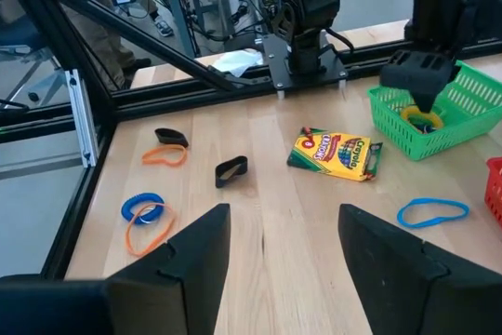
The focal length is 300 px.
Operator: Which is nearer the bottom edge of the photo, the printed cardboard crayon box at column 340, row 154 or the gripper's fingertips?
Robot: the gripper's fingertips
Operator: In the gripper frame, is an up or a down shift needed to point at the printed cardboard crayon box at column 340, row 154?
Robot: down
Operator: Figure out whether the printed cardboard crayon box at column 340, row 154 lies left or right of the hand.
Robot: right
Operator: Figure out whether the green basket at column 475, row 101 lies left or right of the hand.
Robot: right
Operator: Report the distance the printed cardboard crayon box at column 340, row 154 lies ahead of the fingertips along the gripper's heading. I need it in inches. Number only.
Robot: 11.1
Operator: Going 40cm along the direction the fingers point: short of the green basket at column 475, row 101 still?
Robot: no
